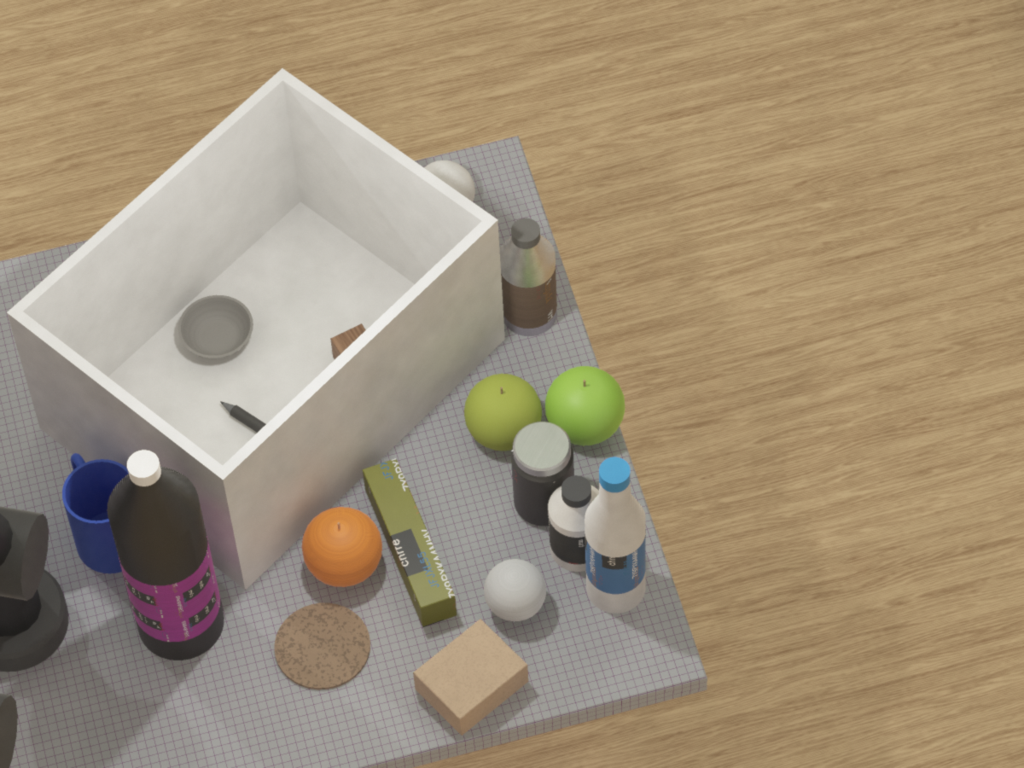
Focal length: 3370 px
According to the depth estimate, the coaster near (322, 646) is 11.1ft from the camera.
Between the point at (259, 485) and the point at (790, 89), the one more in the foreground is the point at (259, 485).
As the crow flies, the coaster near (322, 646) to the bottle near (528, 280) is 1.4ft.
